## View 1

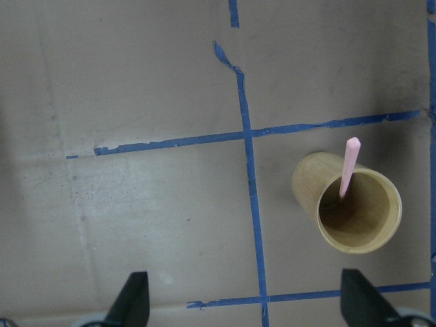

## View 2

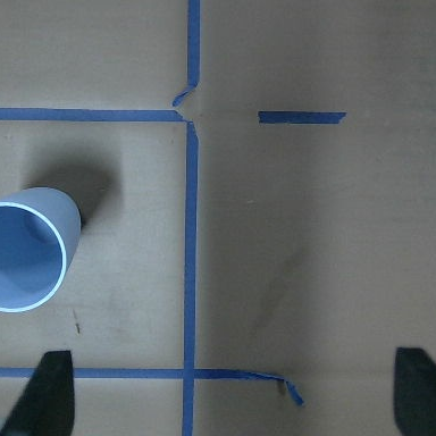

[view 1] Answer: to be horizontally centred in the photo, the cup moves left.
